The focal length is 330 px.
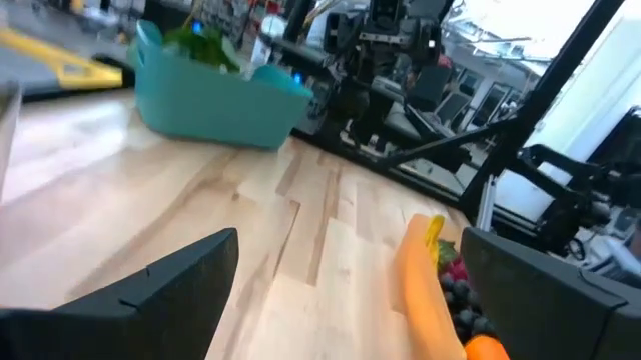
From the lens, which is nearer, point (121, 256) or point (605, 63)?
point (121, 256)

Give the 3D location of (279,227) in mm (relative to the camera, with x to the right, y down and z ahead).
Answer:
(-53, 54, 400)

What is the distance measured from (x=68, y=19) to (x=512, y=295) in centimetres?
502.9

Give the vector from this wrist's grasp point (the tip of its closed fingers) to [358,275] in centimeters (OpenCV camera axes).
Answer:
(3.1, 8.9, 27.2)

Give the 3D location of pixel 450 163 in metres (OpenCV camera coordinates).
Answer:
(0.325, -0.051, 0.829)

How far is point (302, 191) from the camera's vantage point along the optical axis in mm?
509

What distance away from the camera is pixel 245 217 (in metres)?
0.39

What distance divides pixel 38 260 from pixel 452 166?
2.640 feet

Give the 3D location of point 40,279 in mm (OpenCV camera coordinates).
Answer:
(-197, 67, 223)

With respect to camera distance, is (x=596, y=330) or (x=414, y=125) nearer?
(x=596, y=330)

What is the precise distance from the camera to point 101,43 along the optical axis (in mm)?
3441

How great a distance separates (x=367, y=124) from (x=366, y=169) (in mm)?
347

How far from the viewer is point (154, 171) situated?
0.39 meters

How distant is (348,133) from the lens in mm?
843

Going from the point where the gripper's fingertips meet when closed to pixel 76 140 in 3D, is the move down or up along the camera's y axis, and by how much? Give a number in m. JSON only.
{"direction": "up", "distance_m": 0.070}

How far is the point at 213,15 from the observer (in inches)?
187.37

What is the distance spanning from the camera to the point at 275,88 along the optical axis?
49.9 cm

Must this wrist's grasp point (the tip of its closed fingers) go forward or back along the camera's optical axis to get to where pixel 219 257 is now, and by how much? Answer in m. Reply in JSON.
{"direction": "back", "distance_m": 0.019}

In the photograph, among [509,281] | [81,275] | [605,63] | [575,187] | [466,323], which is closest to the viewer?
[509,281]

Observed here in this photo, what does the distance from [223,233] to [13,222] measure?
10.30 inches

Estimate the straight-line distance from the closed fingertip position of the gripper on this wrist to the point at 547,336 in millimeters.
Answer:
57

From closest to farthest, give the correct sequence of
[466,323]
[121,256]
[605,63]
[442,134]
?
[121,256], [466,323], [442,134], [605,63]

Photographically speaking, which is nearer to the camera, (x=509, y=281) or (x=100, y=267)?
(x=509, y=281)

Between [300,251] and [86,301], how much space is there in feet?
1.05

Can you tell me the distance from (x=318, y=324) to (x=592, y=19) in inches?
28.01

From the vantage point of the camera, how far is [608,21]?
577 millimetres

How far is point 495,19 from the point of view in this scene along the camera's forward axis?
10.350ft
